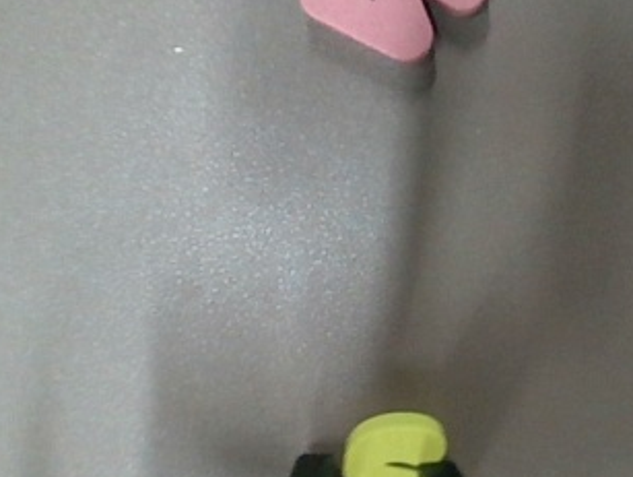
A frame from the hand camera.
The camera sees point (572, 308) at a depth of 0.157 m.
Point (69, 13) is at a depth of 0.162 m.
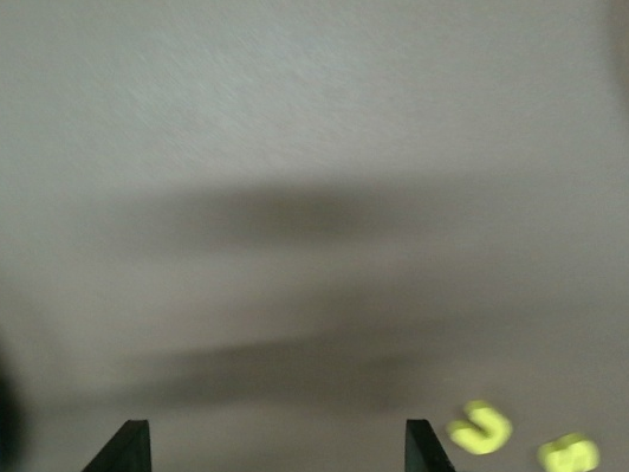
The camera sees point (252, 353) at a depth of 0.223 m.
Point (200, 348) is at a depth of 0.221 m.
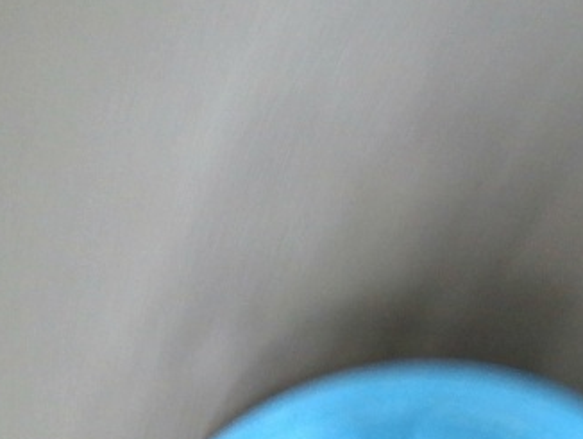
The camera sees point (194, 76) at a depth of 0.222 m.
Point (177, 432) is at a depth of 0.229 m.
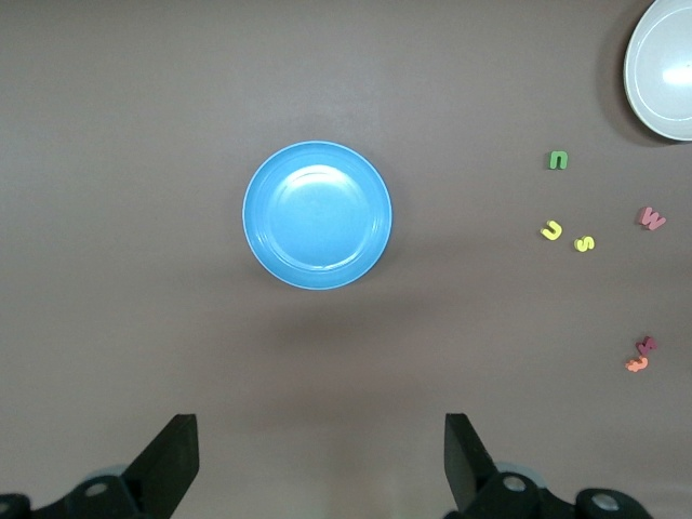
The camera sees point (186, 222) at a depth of 0.576 m.
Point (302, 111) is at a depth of 0.551 m.
